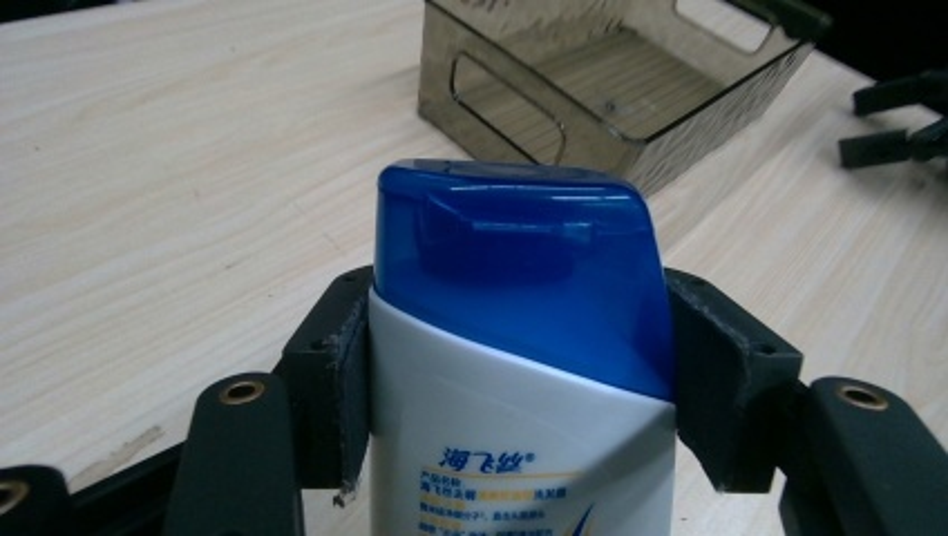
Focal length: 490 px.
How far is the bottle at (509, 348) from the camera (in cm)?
8.2
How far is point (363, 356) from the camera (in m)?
0.08
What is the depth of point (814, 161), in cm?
37.2
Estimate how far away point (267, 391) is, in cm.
6.5
